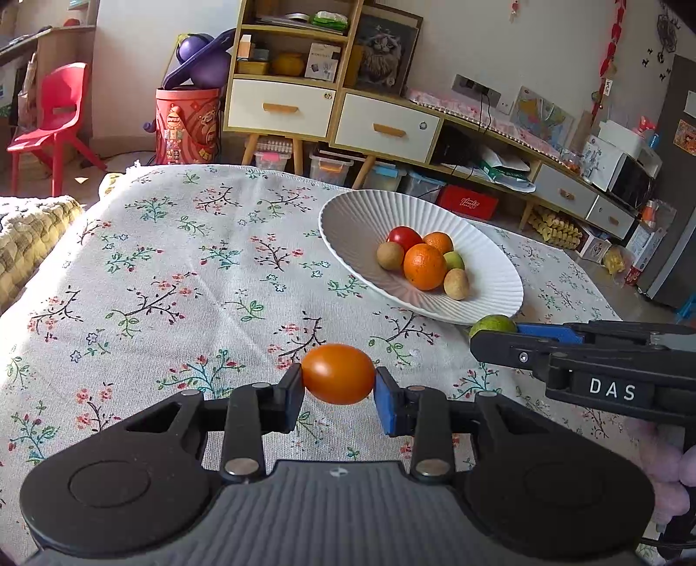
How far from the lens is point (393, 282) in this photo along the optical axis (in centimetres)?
27.3

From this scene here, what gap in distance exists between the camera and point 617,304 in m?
1.19

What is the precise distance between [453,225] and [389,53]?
1.09m

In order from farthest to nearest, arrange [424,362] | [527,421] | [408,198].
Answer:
[408,198] → [424,362] → [527,421]

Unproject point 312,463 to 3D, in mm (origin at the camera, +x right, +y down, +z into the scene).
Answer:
(-5, 35, 62)

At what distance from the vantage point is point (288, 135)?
101.2 centimetres

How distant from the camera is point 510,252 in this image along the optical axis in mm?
433

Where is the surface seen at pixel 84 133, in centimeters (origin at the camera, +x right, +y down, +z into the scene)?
(-121.4, -78.8, 103.4)

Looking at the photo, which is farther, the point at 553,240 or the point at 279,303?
the point at 553,240

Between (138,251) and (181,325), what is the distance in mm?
99

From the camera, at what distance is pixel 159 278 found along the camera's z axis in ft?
0.75

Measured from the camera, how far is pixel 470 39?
96.0 centimetres

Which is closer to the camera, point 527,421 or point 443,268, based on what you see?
point 527,421

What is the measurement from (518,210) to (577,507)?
1667mm

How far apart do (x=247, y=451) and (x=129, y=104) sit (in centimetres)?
157.4

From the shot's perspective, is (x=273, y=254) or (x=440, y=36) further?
(x=440, y=36)

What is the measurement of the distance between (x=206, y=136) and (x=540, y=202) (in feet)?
4.71

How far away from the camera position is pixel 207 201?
12.68 inches

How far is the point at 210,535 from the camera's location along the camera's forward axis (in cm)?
3.9

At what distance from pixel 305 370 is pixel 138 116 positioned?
1.51 m

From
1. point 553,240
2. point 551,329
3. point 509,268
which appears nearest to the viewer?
point 551,329

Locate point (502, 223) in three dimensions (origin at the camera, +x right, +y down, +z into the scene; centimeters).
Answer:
(76.7, -35.0, 135.1)

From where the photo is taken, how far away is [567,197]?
121.5 cm
